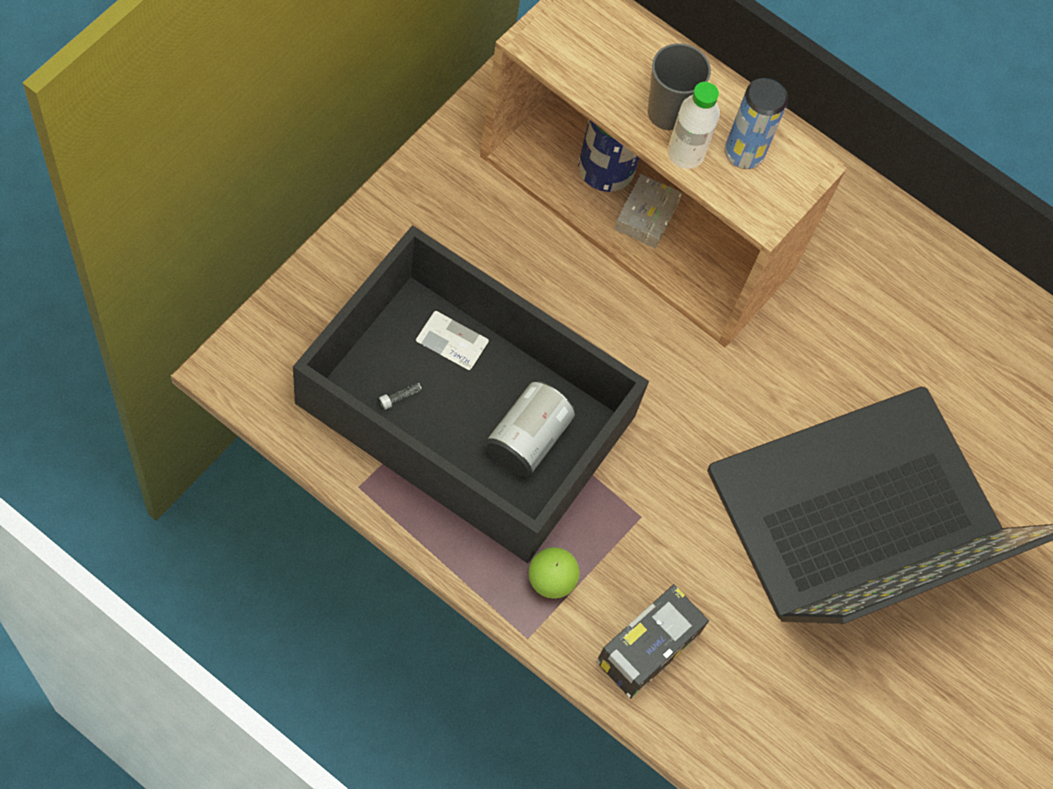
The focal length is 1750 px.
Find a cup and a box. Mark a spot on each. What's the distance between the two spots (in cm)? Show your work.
Cup: at (674, 81), depth: about 223.7 cm
Box: at (652, 641), depth: about 219.3 cm
Offset across the image: about 70.8 cm
Depth offset = 223.7 - 219.3 = 4.4 cm
Straight-line distance = sqrt(offset across the image^2 + depth offset^2) = sqrt(70.8^2 + 4.4^2) = 70.9 cm
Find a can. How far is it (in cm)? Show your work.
Position in the image: (755, 123)
Edge pixels: (736, 115), (775, 131)
Size in pixels = sqrt((775 - 736)^2 + (131 - 115)^2) = 42 px
Physical size: about 5.2 cm
Distance from the camera = focal length * physical size / size in pixels = 1750 * 5.2 / 42 = 216.7 cm
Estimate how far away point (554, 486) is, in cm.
233.5
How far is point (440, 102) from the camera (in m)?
2.90
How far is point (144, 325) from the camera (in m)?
2.48
